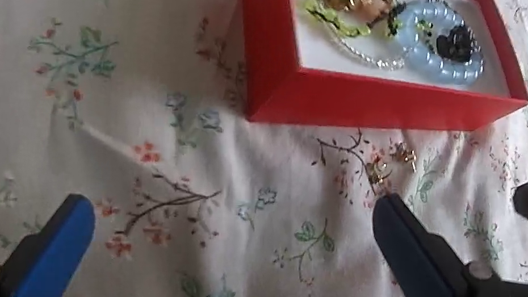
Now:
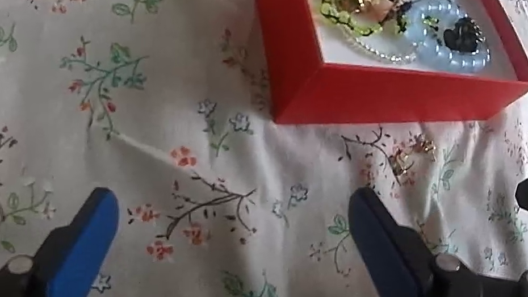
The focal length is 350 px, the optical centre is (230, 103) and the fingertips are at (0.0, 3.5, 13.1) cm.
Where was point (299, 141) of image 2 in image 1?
[271, 142]
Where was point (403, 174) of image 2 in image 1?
[379, 183]
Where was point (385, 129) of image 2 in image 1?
[365, 135]
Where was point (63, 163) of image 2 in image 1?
[26, 151]
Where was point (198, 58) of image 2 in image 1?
[171, 48]
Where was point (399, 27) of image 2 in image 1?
[389, 30]
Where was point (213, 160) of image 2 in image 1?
[179, 157]
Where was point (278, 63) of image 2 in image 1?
[256, 58]
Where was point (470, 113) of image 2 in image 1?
[457, 124]
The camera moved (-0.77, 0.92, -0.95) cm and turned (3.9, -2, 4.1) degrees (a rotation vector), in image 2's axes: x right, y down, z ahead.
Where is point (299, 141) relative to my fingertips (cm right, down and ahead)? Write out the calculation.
In image 1: (271, 142)
Lens distortion: small
Without the rotation = (271, 142) rotated by (-3.9, 2, -4.1) degrees = (287, 163)
Parallax in y = 163 - 141 = 22 px
Pixels from centre = 163 - 103 = 60 px
Depth = (focal length · move down - pixels from centre · move ahead) / parallax = (350 · 0.92 - 60 · (-0.95)) / 22 = (322 - (-57)) / 22 = 379 / 22 = 17.2 cm
Right of the camera = (x - centre x) · depth / focal length = (299 - 230) · 17.2 / 350 = 3.4 cm
Down from the camera = (y - centre y) · depth / focal length = (141 - 103) · 17.2 / 350 = 1.9 cm
From the fingertips = (right, down, depth) - fingertips = (3.4, 1.9, 17.2) - (0.0, 3.5, 13.1) = (3.4, -1.6, 4.1) cm
Between the fingers? no
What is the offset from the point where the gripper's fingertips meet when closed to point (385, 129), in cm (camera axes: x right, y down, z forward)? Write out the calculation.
In image 1: (365, 135)
Lens distortion: large, but it mostly cancels out here
Without the rotation = (365, 135) rotated by (-3.9, 2, -4.1) degrees = (383, 149)
Parallax in y = 149 - 129 = 20 px
Pixels from centre = 149 - 103 = 46 px
Depth = (focal length · move down - pixels from centre · move ahead) / parallax = (350 · 0.92 - 46 · (-0.95)) / 20 = (322 - (-43.7)) / 20 = 365.7 / 20 = 18.3 cm
Right of the camera ≈ 8.7 cm
Down from the camera ≈ 1.5 cm
From the fingertips = (right, down, depth) - fingertips = (8.7, 1.5, 18.3) - (0.0, 3.5, 13.1) = (8.7, -2.0, 5.2) cm
Between the fingers? no
